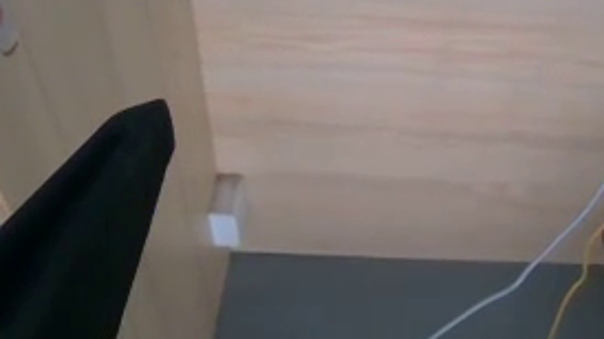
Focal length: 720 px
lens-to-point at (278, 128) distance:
42.5 inches
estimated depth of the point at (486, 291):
48.5 inches
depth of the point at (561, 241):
47.7 inches
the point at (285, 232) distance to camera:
49.3 inches
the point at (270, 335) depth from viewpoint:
47.2 inches
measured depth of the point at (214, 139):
43.4 inches
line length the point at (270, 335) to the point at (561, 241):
19.8 inches
